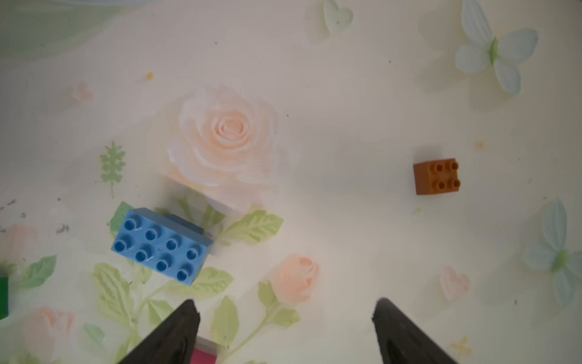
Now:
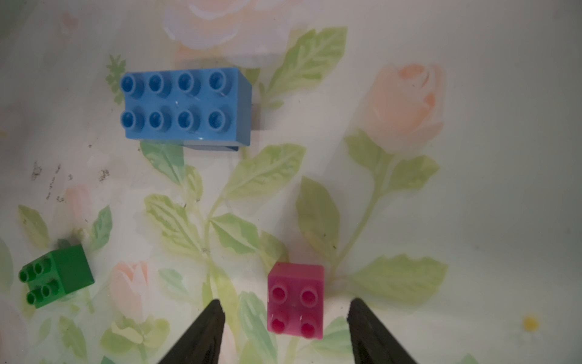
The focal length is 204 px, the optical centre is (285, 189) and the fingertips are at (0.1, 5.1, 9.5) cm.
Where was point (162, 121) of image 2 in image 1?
[145, 259]
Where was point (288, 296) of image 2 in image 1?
out of view
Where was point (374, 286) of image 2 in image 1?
out of view
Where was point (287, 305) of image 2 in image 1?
out of view
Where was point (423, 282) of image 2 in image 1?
out of view
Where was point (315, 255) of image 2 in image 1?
[214, 348]
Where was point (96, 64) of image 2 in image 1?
[96, 140]
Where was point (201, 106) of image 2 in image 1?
[175, 258]
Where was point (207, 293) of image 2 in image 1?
[121, 354]
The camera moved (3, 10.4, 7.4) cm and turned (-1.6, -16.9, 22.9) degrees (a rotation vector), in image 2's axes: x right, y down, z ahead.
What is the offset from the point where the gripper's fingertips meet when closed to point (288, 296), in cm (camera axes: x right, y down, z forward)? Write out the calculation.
Same point in image 1: out of view, so can't triangulate
Estimated depth ≈ 11.4 cm
Right of the camera ≈ 0.2 cm
Down from the camera ≈ 5.6 cm
Offset = (right, down, depth) − fingertips = (0.2, 5.6, 11.4) − (0.1, 5.1, 9.5) = (0.1, 0.5, 1.9) cm
Is that point where the fingertips would close? maybe
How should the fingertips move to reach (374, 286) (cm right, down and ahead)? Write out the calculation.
Same point in image 1: out of view, so can't triangulate
Estimated depth ≈ 12.8 cm
Right of the camera ≈ 5.6 cm
Down from the camera ≈ 5.6 cm
Offset = (right, down, depth) − fingertips = (5.6, 5.6, 12.8) − (0.1, 5.1, 9.5) = (5.5, 0.5, 3.3) cm
Is that point where the fingertips would close? no
